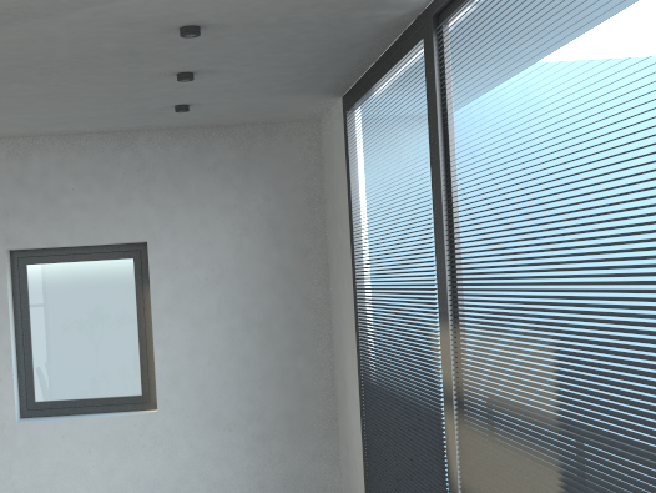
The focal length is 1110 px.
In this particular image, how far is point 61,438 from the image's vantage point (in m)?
6.84

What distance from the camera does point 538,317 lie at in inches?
126

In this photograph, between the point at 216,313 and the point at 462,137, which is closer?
the point at 462,137

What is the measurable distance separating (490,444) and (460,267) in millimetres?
696

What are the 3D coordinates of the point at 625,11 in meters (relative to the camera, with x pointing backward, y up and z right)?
(-2.64, 0.53, 0.67)

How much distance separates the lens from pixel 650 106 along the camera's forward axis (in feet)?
8.31

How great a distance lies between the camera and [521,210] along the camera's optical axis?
3.42 metres

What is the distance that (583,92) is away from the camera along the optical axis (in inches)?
114

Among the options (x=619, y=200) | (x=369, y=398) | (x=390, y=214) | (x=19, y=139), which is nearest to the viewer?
(x=619, y=200)

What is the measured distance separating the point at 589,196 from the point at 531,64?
55 centimetres

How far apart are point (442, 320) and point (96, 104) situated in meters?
2.52

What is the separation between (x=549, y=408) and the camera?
3.17 metres

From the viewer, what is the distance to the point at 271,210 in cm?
710

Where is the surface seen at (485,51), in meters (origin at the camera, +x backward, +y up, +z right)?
(-3.70, 0.63, 0.50)

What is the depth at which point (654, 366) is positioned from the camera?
2507 mm

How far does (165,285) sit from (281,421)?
1.15m

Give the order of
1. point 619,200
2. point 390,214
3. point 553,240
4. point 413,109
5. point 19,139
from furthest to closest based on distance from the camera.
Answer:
point 19,139
point 390,214
point 413,109
point 553,240
point 619,200

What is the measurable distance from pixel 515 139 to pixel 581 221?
56 cm

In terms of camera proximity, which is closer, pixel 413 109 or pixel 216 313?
pixel 413 109

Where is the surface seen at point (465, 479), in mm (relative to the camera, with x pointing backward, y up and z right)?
(-4100, -857, 503)

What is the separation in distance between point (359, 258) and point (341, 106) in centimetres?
89

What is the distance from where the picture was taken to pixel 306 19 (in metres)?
4.35

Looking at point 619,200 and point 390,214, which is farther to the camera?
point 390,214
